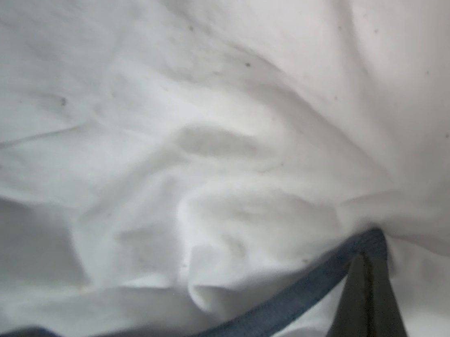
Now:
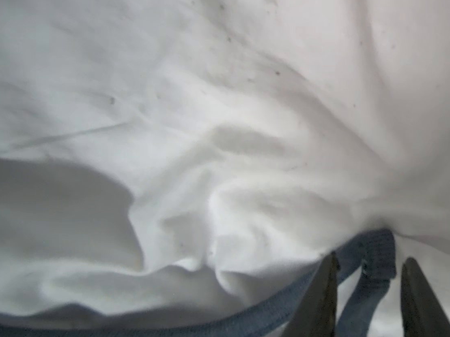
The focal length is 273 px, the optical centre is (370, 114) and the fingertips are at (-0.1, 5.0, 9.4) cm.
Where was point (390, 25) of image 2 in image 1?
[372, 8]
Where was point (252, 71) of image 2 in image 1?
[219, 63]
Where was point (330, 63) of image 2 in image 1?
[306, 51]
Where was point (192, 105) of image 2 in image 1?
[153, 104]
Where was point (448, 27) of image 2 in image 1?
[436, 9]
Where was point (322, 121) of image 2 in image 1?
[299, 116]
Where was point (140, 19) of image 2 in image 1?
[92, 9]
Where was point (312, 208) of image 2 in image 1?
[293, 212]
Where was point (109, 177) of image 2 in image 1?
[64, 186]
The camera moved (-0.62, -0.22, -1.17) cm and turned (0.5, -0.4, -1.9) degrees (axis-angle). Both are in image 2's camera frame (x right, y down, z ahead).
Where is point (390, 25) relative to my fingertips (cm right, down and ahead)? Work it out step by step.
Match in image 1: (372, 8)
Lens distortion: small
Corrected for the turn = (372, 8) rotated by (-0.5, 0.4, 1.9) degrees = (377, 11)
Disparity in y = 11 - 25 = -14 px
Pixels from centre = 11 - 114 = -103 px
Depth = (focal length × move down - pixels from centre × move ahead) / disparity = (273 × (-0.22) - (-103) × (-1.17)) / (-14) = (-60.06 - 120.51) / (-14) = -180.57 / (-14) = 12.9 cm
Right of the camera ≈ 0.9 cm
Down from the camera ≈ -3.9 cm
Offset = (right, down, depth) - fingertips = (0.9, -3.9, 12.9) - (-0.1, 5.0, 9.4) = (1.0, -8.9, 3.5) cm
Between the fingers? no
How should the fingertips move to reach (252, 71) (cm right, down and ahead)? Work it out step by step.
Match in image 1: (219, 63)
Lens distortion: small
Corrected for the turn = (219, 63) rotated by (-0.5, 0.4, 1.9) degrees = (223, 61)
Disparity in x = 223 - 252 = -29 px
Pixels from centre = 223 - 370 = -147 px
Depth = (focal length × move right - pixels from centre × move ahead) / disparity = (273 × (-0.62) - (-147) × (-1.17)) / (-29) = (-169.26 - 171.99) / (-29) = -341.25 / (-29) = 11.8 cm
Right of the camera ≈ -5.1 cm
Down from the camera ≈ -1.7 cm
Offset = (right, down, depth) - fingertips = (-5.1, -1.7, 11.8) - (-0.1, 5.0, 9.4) = (-5.0, -6.7, 2.4) cm
Between the fingers? no
